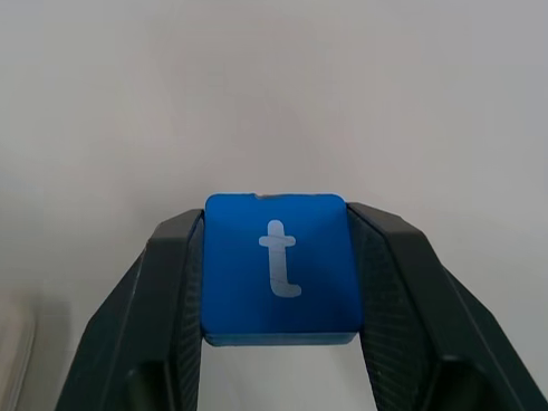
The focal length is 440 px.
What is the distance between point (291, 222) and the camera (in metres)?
0.10

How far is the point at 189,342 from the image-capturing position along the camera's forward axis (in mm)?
69

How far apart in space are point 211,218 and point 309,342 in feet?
0.11

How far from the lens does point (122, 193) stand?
14.1 cm

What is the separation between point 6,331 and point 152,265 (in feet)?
0.24

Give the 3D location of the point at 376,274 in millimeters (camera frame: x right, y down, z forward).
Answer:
(18, 12, 79)

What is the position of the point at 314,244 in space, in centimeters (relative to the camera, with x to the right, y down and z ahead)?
(0.9, 0.8, 9.6)

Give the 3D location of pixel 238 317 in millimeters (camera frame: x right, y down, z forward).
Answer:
(-7, 22, 86)

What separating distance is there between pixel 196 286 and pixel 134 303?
2.0 cm

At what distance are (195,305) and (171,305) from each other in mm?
16

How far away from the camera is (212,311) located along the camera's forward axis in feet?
0.28

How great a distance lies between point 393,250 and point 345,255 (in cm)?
2.1

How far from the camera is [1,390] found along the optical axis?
108mm

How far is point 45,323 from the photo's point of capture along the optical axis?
116 millimetres

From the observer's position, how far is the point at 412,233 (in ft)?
0.26

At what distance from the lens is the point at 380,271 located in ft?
0.25

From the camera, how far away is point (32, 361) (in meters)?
0.11
